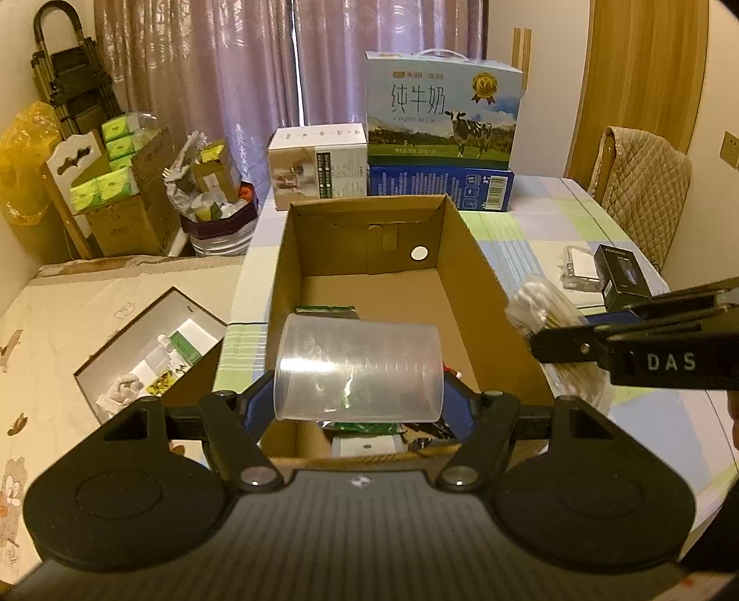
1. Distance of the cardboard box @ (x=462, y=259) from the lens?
405 millimetres
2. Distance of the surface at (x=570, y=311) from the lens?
166 millimetres
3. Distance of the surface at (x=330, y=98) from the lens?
1363 millimetres
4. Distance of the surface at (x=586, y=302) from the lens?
464 millimetres
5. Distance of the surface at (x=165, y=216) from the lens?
1085 millimetres
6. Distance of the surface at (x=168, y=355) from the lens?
704 millimetres
